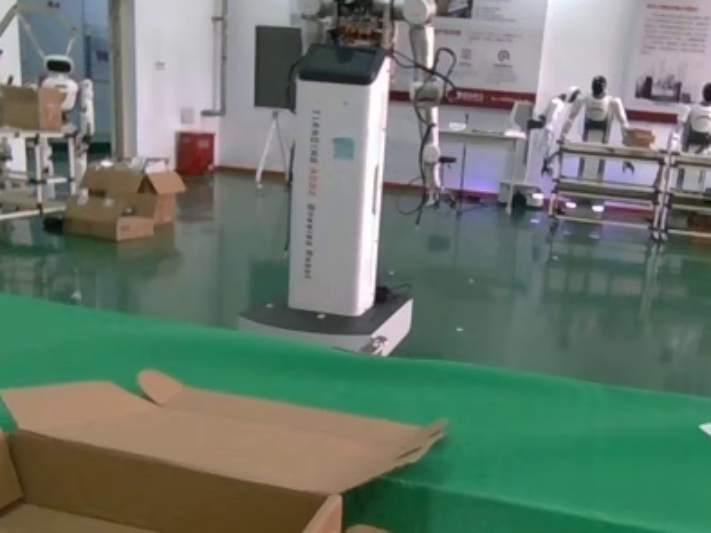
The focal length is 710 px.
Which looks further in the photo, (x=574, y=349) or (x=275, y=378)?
(x=574, y=349)

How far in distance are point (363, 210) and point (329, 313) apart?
0.409 meters

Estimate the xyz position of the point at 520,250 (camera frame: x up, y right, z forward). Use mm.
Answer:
(116, 1183, 4978)

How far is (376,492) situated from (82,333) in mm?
497

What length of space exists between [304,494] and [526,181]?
6016 mm

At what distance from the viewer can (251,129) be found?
23.670ft

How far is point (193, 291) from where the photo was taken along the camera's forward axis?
12.635 feet

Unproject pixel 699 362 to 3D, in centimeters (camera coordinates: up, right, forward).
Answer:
(-43.1, 155.4, 301.8)

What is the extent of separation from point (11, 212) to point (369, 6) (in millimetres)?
3712

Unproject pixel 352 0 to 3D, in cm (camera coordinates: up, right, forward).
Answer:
(93.9, -0.3, 257.8)

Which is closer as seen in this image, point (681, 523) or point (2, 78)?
point (681, 523)

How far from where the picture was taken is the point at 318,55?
252.4 cm

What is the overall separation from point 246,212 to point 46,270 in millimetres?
1993

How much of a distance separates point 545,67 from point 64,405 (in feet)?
20.434

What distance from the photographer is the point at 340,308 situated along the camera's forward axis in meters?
2.644

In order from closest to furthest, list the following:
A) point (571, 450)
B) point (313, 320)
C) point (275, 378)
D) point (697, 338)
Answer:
point (571, 450)
point (275, 378)
point (313, 320)
point (697, 338)

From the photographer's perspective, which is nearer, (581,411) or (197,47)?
(581,411)

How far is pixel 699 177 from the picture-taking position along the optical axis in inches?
217.03

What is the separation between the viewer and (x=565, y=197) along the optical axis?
591.3cm

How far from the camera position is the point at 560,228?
567.8 cm

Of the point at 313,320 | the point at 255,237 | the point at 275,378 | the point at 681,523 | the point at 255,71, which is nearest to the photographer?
the point at 681,523

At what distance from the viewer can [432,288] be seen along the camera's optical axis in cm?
400.3

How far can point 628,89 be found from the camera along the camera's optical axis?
604.0 cm
